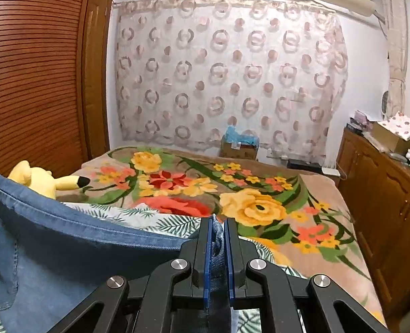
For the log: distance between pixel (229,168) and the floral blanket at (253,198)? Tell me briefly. 0.31 metres
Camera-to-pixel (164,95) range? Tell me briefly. Depth: 1.90 metres.
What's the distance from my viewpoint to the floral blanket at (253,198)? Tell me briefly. Estimated at 0.91 metres.
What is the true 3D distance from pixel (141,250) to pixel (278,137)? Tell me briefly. It's about 1.87 metres.
